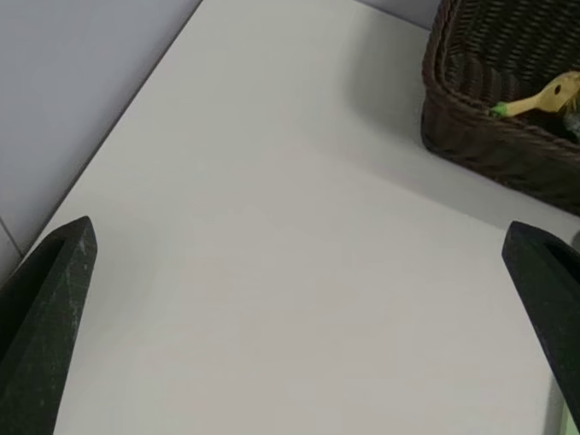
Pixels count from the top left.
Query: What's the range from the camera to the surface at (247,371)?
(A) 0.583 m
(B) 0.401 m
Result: (B) 0.401 m
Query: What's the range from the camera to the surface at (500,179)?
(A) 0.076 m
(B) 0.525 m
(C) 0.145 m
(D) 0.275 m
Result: (B) 0.525 m
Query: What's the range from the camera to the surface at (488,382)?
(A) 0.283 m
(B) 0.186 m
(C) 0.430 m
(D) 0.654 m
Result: (C) 0.430 m
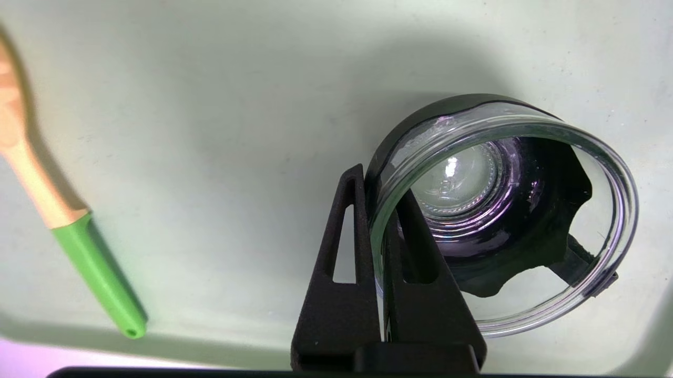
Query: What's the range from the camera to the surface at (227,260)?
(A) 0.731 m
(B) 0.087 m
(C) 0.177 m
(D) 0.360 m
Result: (C) 0.177 m
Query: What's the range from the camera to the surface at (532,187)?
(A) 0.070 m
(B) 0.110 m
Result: (B) 0.110 m
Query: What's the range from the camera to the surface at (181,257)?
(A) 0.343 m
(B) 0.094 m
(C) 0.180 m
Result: (C) 0.180 m
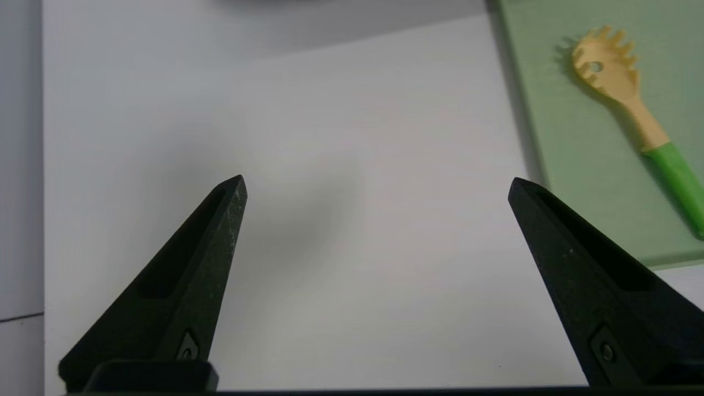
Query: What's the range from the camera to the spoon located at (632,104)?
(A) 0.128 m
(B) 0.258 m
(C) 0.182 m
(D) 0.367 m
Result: (B) 0.258 m
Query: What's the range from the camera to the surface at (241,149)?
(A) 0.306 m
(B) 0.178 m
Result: (A) 0.306 m
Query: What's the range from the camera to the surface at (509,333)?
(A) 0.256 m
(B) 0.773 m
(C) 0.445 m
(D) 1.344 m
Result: (A) 0.256 m
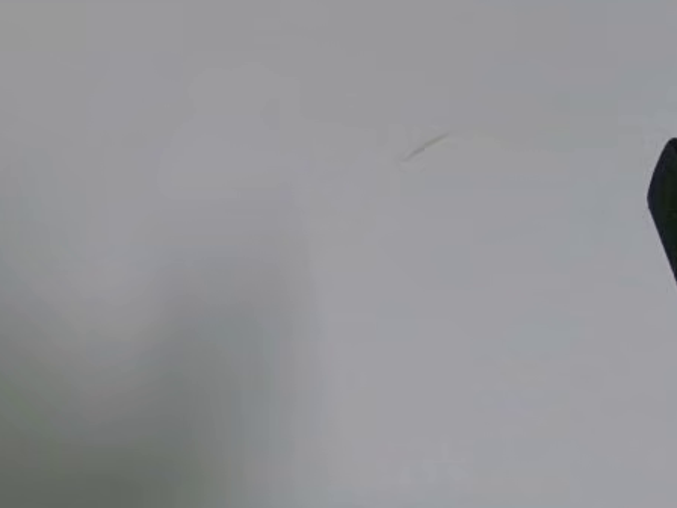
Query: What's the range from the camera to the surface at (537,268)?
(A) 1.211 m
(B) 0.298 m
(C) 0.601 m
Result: (B) 0.298 m
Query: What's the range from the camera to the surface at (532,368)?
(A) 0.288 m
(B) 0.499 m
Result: (A) 0.288 m
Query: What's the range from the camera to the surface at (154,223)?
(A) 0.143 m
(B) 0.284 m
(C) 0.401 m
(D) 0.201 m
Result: (B) 0.284 m
